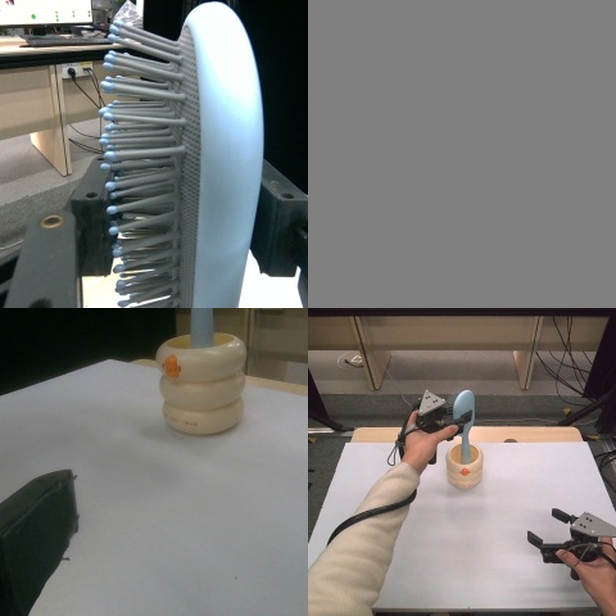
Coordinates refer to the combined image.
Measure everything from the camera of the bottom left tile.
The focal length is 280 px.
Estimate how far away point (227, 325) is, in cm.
162.4
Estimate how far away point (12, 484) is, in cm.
28.7
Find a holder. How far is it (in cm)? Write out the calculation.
Location: (202, 381)
Endpoints: (200, 348), (208, 434)
Span in pixels = √((208 − 200)² + (434 − 348)²) = 86 px
Real span ≈ 9.4 cm
Distance from the camera = focal length × real span ÷ span in pixels = 280 × 9.4 ÷ 86 = 30.6 cm
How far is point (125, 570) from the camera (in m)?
0.20
